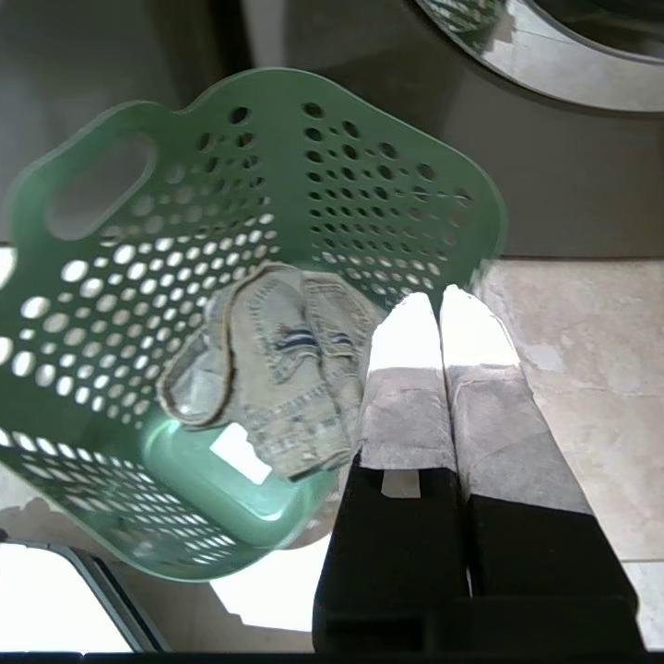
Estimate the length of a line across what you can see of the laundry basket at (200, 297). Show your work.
Actual size ≈ 37.8 cm
Endpoints: (57, 503), (345, 91)
Size in the image = √((345 − 57)² + (503 − 91)²) = 503 px
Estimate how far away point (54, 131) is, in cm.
56.9
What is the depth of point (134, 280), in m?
0.524
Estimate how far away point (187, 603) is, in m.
0.640
